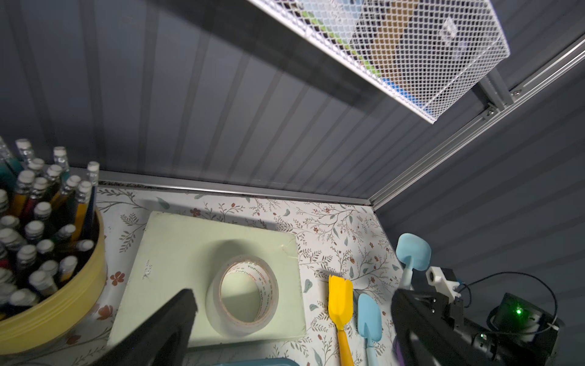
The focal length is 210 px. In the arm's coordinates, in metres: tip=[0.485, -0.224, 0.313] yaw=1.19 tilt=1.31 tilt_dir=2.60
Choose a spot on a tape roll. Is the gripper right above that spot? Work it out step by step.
Tape roll: pixel (243, 295)
Spot straight below the gripper: below the picture
Error right in the picture ≈ 0.064 m
Error up in the picture ≈ 0.086 m
Picture right, in the arm's axes = (cos(yaw), sin(yaw)) = (cos(1.19), sin(1.19)) = (0.372, 0.928)
Picture up, in the arm's axes = (-sin(yaw), cos(yaw)) = (-0.928, 0.372)
Move = error right × picture right + error up × picture up = 0.064 × (0.372, 0.928) + 0.086 × (-0.928, 0.372) = (-0.056, 0.091) m
Target = tip + move = (0.485, -0.224) + (-0.056, 0.091) = (0.429, -0.133) m
Length of the move = √((-0.056)² + 0.091²) = 0.107 m
Lined up (within 0.02 m)? 0.107 ≥ 0.02, so no
